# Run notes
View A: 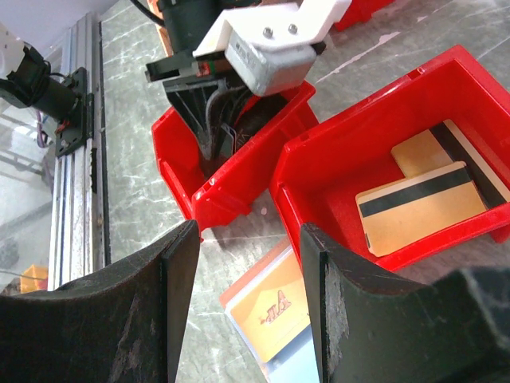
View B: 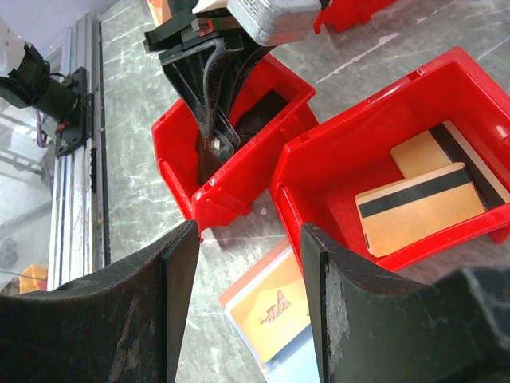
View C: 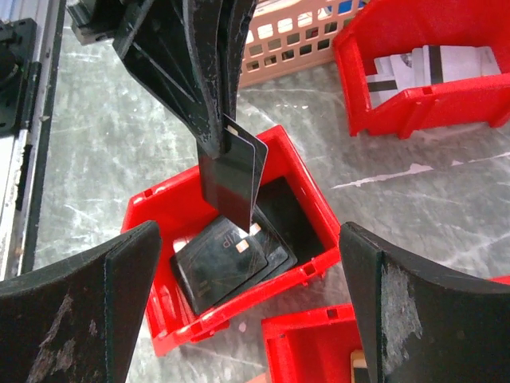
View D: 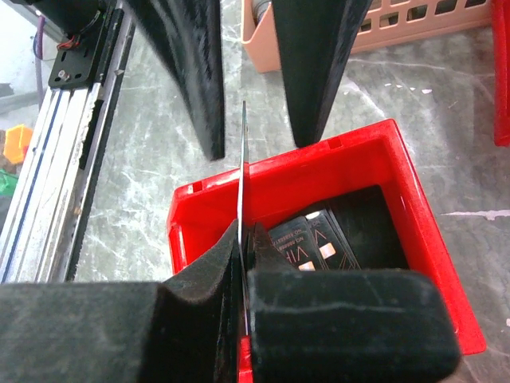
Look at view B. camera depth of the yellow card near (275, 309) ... 10.7 inches
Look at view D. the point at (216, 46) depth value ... 3.3 inches
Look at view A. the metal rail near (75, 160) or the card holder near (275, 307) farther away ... the metal rail
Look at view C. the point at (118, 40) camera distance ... 6.6 inches
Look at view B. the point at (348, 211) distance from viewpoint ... 11.3 inches
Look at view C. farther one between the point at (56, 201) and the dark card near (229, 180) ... the point at (56, 201)
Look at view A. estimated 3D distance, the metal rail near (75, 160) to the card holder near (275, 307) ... 17.5 inches
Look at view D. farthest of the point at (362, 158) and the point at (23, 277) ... the point at (23, 277)
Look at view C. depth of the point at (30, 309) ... 2.6 inches
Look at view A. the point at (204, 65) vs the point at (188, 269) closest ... the point at (188, 269)
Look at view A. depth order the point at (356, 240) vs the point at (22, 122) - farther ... the point at (22, 122)
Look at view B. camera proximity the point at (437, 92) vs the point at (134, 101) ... the point at (437, 92)
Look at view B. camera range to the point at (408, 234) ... 9.7 inches
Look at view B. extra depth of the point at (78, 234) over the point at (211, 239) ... 4.3 inches
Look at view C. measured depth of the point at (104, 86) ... 16.2 inches
